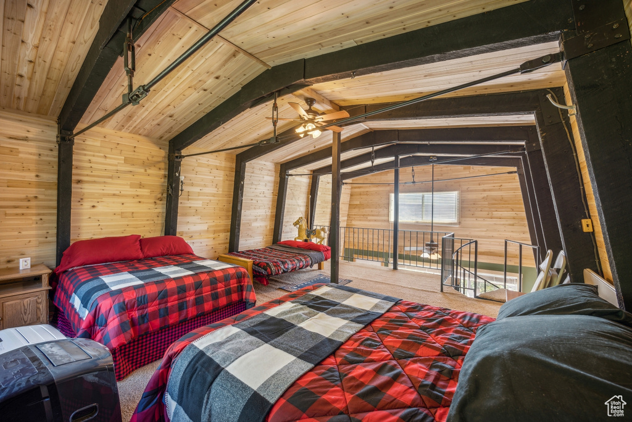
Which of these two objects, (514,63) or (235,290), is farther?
(235,290)

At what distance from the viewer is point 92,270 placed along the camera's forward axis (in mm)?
3129

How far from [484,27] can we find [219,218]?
519cm

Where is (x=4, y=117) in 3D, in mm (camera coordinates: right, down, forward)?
(-3681, -1107, 3182)

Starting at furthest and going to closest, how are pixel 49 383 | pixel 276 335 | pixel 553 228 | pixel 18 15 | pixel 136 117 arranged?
pixel 136 117, pixel 553 228, pixel 18 15, pixel 276 335, pixel 49 383

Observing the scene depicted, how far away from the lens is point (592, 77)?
1.36 meters

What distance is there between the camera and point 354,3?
2.02 meters

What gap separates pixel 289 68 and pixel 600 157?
2703 millimetres

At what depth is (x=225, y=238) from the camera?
230 inches

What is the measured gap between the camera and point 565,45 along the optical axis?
1443 millimetres

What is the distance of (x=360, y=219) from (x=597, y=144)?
355 inches

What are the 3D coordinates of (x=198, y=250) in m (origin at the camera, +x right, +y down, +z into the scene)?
(-2.33, 0.78, 5.34)

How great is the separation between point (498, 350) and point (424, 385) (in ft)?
1.29

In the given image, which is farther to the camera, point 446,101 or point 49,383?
point 446,101

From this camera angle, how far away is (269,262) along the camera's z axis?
187 inches

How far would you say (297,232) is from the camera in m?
7.66

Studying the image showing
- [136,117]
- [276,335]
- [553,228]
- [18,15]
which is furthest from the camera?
[136,117]

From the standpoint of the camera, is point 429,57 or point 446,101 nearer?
point 429,57

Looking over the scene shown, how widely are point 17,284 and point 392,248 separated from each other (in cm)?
918

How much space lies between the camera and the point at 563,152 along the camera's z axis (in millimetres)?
2279

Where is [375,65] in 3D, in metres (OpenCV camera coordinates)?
(0.53, -1.29, 2.39)

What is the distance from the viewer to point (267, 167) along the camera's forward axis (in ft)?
21.6

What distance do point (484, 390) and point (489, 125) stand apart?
4.32m
